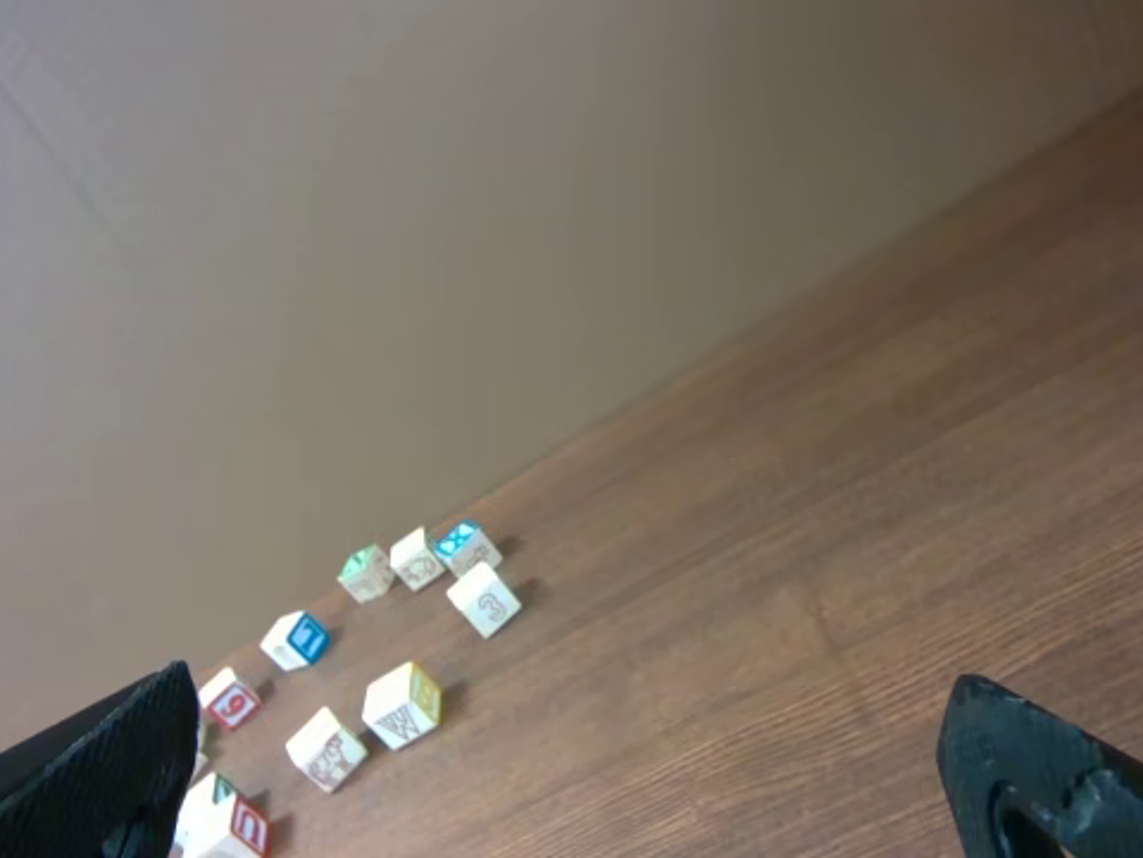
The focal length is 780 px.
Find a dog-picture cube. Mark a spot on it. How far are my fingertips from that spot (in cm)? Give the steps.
Where the fingertips would meet: at (567, 711), depth ~ 9.5 cm
Dog-picture cube: at (484, 597), depth ~ 47.1 cm
Forward = object depth - fingertip depth = 47.1 - 9.5 = 37.6 cm
Right of the fingertips ~ -5.1 cm
Down from the fingertips ~ 6.9 cm
Distance = sqrt(forward**2 + right**2 + down**2) = sqrt(37.6**2 + (-5.1)**2 + 6.9**2) = 38.6 cm
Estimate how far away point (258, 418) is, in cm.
61.8
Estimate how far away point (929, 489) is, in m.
0.369
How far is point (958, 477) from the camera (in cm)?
36.3
